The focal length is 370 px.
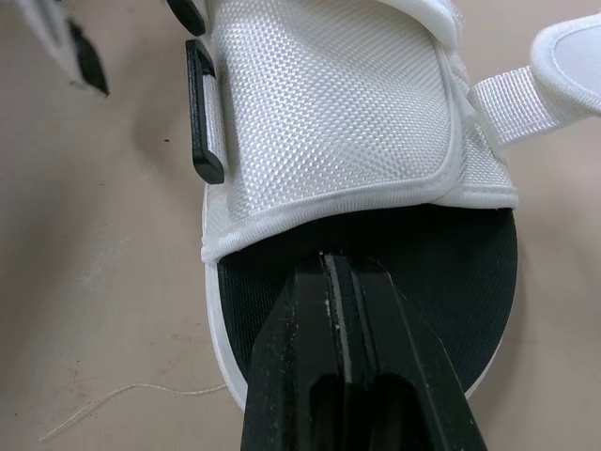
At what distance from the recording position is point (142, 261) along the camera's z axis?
0.127 m

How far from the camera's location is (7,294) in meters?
0.116

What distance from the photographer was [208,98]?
0.319 feet

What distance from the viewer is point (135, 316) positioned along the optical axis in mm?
117

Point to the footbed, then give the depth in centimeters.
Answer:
(247,298), 10.2 centimeters

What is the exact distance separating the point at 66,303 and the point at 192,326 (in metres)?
0.042

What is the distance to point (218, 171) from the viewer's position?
9.1 centimetres

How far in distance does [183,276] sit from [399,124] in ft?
0.278

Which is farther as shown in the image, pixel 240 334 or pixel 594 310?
pixel 594 310

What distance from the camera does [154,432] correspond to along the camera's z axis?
0.101m

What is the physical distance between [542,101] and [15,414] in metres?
0.178

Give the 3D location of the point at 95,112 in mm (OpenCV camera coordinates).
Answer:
(-91, -51, 161)

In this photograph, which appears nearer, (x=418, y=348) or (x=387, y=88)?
(x=418, y=348)

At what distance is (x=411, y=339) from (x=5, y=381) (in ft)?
0.376

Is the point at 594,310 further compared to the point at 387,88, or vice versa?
the point at 594,310

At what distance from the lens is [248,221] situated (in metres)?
0.084

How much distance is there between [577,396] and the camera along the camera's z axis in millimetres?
119

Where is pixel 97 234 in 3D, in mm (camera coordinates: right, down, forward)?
(-73, 3, 130)
